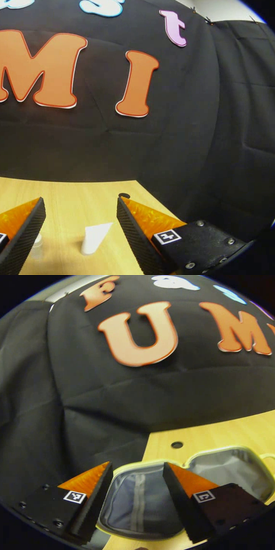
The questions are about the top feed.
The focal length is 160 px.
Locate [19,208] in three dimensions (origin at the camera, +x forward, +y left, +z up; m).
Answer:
(0.088, 0.091, -0.073)

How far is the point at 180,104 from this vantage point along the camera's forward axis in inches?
26.94

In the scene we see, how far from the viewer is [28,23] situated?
10.35 inches

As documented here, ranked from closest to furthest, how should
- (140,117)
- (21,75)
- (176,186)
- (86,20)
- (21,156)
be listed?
1. (21,75)
2. (86,20)
3. (21,156)
4. (140,117)
5. (176,186)

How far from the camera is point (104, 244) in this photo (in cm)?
32.6

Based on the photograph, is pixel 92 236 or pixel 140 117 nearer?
pixel 92 236

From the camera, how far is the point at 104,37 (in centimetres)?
41.0

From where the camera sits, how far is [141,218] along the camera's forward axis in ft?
0.358

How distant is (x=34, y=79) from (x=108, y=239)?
1.925 ft

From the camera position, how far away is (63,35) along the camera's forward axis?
1.113 ft

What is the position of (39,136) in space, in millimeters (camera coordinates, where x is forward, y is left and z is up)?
(437, 322, 2)

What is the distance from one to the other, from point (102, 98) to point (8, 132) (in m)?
0.347

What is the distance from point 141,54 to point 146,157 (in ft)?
1.622

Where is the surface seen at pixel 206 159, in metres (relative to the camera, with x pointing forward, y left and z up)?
(0.851, -0.429, -0.140)

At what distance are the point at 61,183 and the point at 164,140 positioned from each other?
19.95 inches

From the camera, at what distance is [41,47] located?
32.0 centimetres

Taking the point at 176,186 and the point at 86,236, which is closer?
the point at 86,236

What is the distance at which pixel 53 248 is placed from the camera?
254 millimetres

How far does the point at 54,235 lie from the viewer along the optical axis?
29.9cm

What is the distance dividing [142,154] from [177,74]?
1.417ft

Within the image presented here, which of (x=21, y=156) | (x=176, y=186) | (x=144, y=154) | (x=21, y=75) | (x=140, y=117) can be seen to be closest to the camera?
(x=21, y=75)

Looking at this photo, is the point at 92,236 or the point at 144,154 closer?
the point at 92,236

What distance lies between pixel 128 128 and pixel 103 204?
1.116 ft
